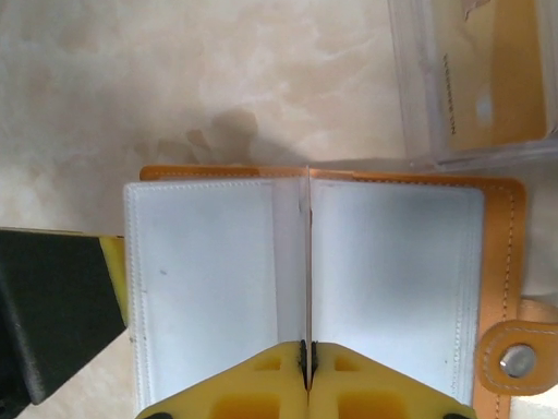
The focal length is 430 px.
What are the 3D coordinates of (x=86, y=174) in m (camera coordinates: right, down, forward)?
(-0.107, -0.020, 0.246)

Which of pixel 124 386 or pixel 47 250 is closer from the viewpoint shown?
pixel 47 250

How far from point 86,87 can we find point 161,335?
0.475 ft

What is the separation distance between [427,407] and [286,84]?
13.8 cm

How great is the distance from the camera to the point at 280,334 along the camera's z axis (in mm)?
167

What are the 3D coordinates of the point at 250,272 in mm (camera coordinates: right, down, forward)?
(-11, 24, 165)

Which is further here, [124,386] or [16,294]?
[124,386]

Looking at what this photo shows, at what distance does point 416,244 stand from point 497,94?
61 millimetres

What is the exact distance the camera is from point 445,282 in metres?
0.14

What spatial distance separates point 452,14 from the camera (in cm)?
11.9

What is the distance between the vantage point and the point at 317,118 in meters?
0.17

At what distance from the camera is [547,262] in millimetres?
133

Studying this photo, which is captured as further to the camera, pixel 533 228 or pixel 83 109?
pixel 83 109

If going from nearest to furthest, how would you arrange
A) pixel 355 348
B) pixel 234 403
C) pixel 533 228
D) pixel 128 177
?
pixel 234 403 → pixel 533 228 → pixel 355 348 → pixel 128 177

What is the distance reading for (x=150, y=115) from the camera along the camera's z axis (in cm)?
21.4

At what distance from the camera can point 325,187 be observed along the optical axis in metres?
0.16

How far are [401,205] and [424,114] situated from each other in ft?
0.11

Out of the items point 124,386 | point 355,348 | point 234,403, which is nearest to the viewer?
point 234,403

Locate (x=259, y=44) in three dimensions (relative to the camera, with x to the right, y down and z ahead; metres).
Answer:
(-0.008, -0.068, 0.177)

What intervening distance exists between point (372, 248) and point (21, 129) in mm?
235

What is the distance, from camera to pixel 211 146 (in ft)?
0.65

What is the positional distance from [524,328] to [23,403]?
160mm

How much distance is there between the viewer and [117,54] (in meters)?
0.22
